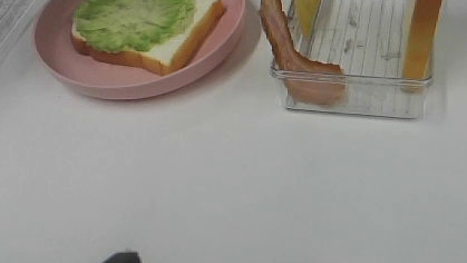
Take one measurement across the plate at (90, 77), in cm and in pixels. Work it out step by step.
Physical span ≈ 20.2 cm
Edge pixels: (35, 26), (242, 26)
Apparent span = 242 - 35 = 207 px
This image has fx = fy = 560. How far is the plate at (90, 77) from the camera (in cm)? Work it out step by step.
Depth = focal length * physical span / apparent span = 560 * 20.2 / 207 = 54.6 cm
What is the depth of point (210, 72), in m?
0.529
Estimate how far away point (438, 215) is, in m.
0.412
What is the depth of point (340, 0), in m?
0.590
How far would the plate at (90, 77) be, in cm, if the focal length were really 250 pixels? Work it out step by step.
Depth = focal length * physical span / apparent span = 250 * 20.2 / 207 = 24.4 cm
